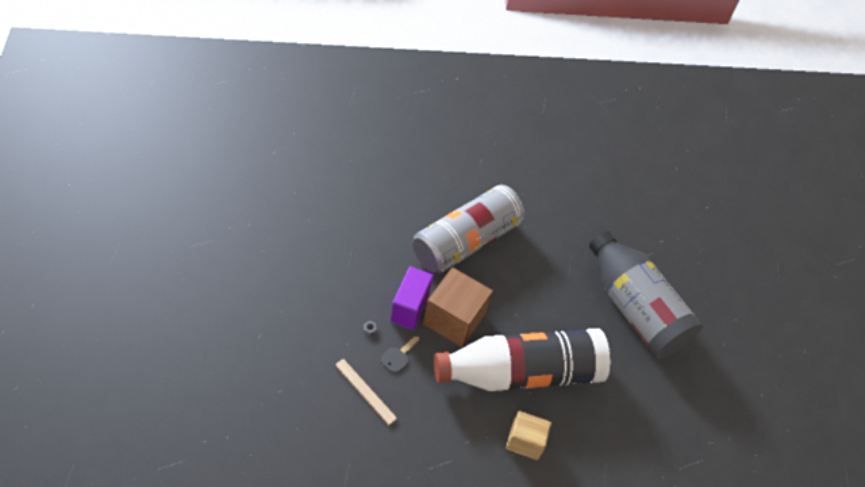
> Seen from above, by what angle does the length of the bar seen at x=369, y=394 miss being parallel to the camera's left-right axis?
48°
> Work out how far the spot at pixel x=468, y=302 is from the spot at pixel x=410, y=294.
6cm
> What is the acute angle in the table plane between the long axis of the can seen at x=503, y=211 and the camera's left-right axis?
39°
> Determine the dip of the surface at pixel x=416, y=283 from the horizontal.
0°
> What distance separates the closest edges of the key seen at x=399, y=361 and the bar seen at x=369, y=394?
3cm
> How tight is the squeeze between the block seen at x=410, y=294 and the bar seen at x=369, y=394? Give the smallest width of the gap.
7cm
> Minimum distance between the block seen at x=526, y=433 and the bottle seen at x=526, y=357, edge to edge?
3cm
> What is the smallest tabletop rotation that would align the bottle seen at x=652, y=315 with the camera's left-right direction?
61°
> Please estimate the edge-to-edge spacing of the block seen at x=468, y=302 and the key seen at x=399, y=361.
2cm
